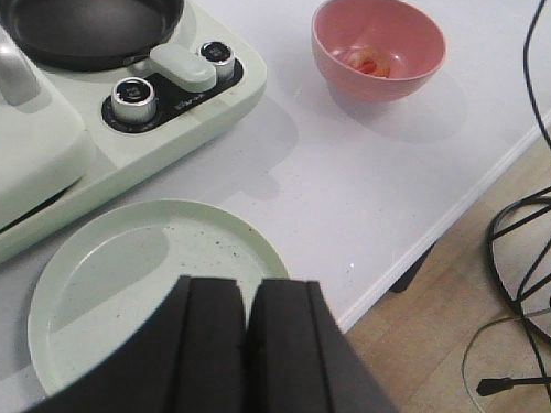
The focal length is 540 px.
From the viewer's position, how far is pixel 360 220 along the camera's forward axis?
477 millimetres

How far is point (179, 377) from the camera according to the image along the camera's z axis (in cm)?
8.1

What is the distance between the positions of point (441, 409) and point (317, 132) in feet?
2.902

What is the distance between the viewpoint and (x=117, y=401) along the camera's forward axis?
0.235 ft

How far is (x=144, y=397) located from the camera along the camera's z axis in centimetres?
7.3

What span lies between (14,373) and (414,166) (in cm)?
37.9

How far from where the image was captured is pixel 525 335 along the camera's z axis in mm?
1323

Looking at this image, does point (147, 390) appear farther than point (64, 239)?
No

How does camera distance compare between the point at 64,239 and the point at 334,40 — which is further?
the point at 334,40

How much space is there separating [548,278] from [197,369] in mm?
1389

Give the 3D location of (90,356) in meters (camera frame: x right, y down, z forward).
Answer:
(-0.125, 0.102, 0.365)

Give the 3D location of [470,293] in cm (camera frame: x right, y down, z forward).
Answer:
(47.5, 21.3, 136.1)

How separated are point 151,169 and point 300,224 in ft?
0.439

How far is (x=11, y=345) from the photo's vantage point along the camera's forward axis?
1.207 ft

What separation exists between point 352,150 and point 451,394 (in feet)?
2.894

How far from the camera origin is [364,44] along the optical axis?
23.31 inches

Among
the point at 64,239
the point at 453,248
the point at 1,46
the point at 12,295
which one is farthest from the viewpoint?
the point at 453,248

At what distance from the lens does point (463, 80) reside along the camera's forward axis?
60.7 centimetres

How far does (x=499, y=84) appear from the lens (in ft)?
2.010

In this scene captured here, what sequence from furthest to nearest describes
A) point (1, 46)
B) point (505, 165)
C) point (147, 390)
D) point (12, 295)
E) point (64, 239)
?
1. point (505, 165)
2. point (64, 239)
3. point (12, 295)
4. point (1, 46)
5. point (147, 390)

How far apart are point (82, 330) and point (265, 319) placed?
31.3 cm

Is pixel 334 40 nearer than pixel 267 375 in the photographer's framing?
No

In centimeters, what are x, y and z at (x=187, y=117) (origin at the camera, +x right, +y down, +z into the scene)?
(-7.1, -7.2, 43.3)
